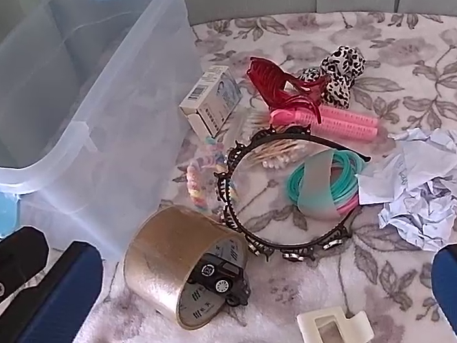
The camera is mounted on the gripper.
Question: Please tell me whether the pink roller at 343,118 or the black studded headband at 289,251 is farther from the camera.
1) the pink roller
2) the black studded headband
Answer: 1

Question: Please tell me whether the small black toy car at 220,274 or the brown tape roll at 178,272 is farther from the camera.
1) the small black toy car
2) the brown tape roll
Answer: 1

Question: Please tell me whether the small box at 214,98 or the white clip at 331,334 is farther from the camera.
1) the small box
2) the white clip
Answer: 1

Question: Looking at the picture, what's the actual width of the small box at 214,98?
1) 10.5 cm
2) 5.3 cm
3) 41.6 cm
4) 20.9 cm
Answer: 2

